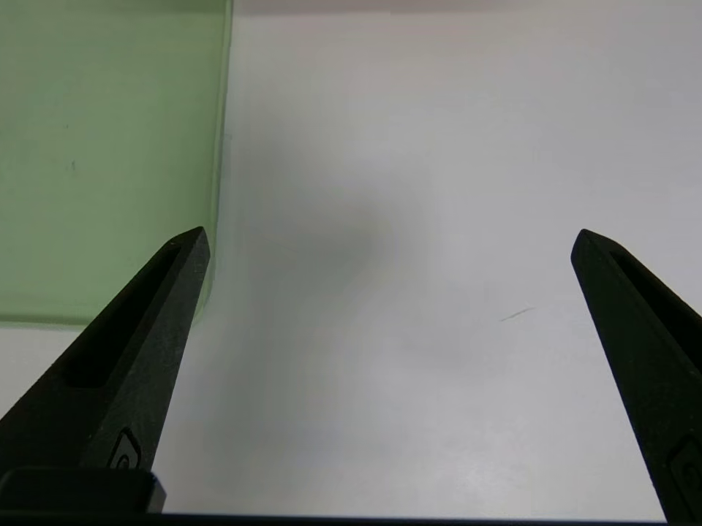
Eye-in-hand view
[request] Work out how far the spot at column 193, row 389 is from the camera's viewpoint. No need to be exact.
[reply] About 0.31 m
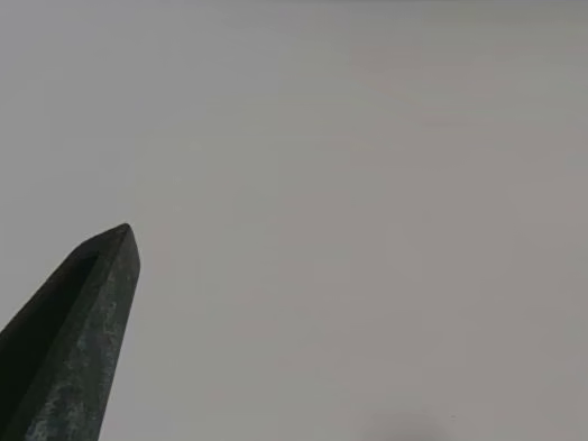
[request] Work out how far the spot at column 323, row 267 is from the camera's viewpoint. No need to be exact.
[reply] About 0.25 m
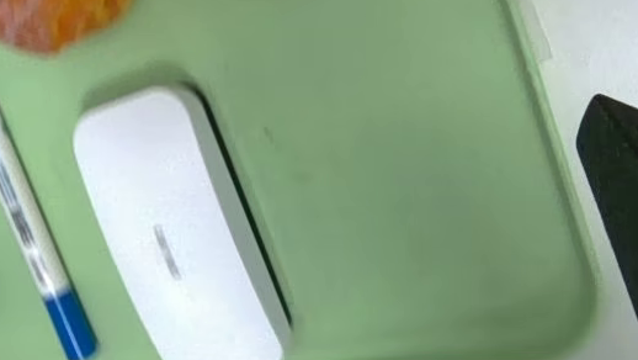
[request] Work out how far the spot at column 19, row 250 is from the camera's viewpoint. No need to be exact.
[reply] About 0.40 m
